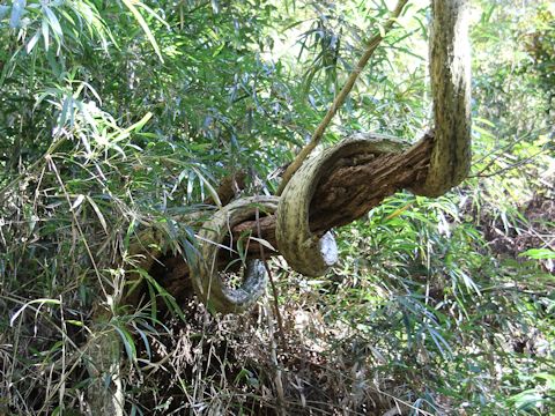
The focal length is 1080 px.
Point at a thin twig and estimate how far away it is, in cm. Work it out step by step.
Pixel: (273, 286)
Endpoints: (257, 209), (285, 349)
Size in pixels = √((285 - 257)² + (349 - 209)²) = 143 px
Actual size ≈ 57.4 cm
Depth = focal length · actual size / size in pixels = 1080 · 57.4 / 143 = 433.5 cm
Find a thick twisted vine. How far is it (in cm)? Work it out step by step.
Pixel: (301, 198)
Endpoints: (286, 259), (360, 134)
Size in pixels = √((360 - 286)² + (259 - 134)²) = 145 px
Actual size ≈ 50.2 cm
Depth = focal length · actual size / size in pixels = 1080 · 50.2 / 145 = 373.9 cm
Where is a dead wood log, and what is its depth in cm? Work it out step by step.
Pixel: (325, 205)
Endpoints: (161, 283), (431, 147)
Size in pixels = √((431 - 161)² + (283 - 147)²) = 302 px
Actual size ≈ 105.2 cm
Depth = focal length · actual size / size in pixels = 1080 · 105.2 / 302 = 376.2 cm
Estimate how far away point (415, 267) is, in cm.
505.4
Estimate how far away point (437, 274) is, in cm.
490.7
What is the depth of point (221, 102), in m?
4.454
